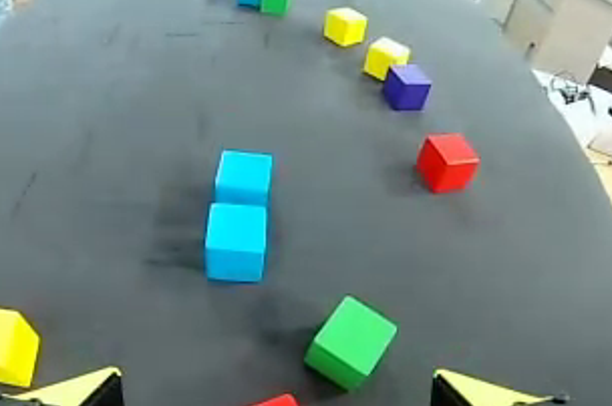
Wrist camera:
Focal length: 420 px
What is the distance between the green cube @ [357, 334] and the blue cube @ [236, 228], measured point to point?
8.1 cm
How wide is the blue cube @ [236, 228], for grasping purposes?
2.9 cm
